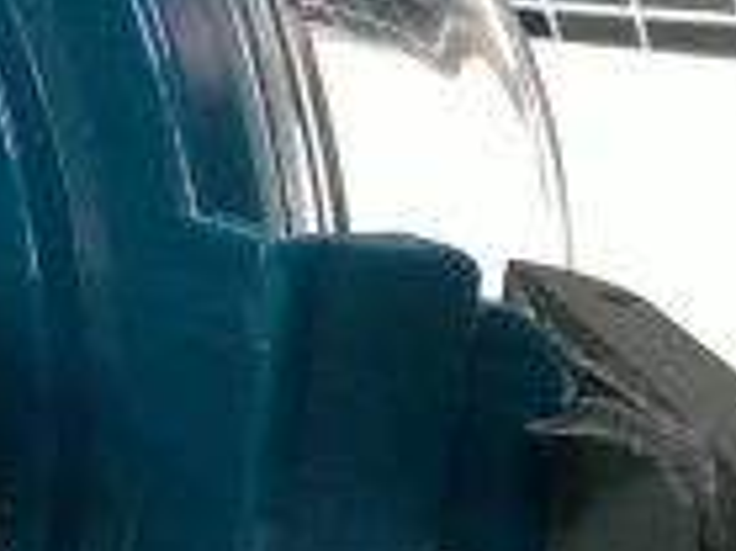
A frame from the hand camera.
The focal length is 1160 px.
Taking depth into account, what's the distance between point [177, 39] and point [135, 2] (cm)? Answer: about 0.4 centimetres
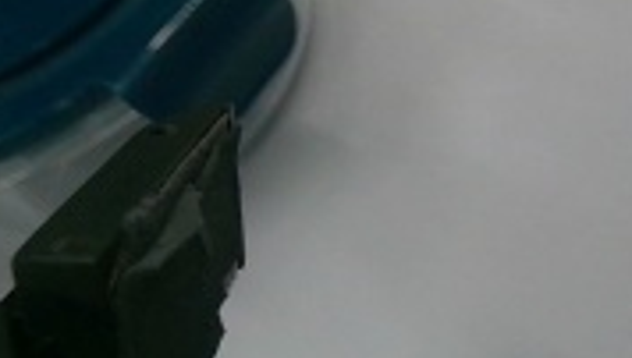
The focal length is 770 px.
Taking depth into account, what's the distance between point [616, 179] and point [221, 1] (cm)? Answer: about 10.2 centimetres
